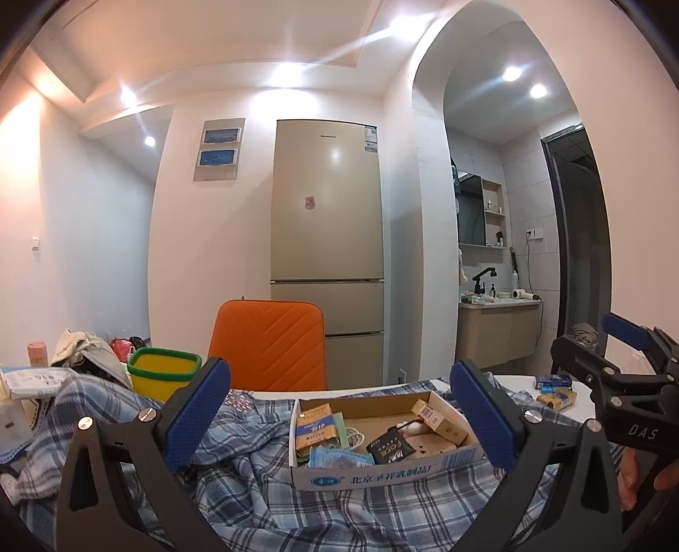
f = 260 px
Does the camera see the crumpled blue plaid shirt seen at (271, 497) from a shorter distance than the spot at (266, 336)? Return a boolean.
True
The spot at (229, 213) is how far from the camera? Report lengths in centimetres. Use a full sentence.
The distance from the camera to the spot at (229, 213) is 156.8cm.
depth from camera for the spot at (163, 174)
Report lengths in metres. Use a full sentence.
The distance from the camera to the spot at (163, 174) is 1.461m.
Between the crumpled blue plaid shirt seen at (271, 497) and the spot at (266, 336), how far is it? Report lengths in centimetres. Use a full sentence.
The direct distance between the spot at (266, 336) and the crumpled blue plaid shirt seen at (271, 497) works out to 54.0cm.
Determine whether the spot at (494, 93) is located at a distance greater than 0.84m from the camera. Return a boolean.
True
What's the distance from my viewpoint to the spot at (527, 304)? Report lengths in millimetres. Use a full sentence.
Measured from the camera, the spot at (527, 304) is 1478mm away.
